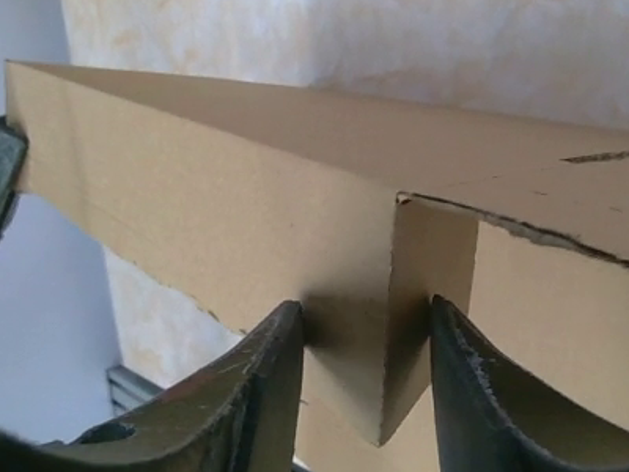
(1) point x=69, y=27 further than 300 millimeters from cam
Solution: yep
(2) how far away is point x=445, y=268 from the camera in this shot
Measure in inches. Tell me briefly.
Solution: The depth of point x=445, y=268 is 5.7 inches.
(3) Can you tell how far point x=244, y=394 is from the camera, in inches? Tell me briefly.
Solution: Point x=244, y=394 is at a depth of 3.6 inches.
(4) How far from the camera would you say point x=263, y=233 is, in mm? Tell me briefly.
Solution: In this image, the depth of point x=263, y=233 is roughly 157 millimeters.
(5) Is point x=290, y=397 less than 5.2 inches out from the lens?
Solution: yep
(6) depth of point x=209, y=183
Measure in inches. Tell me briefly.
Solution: The depth of point x=209, y=183 is 6.8 inches.
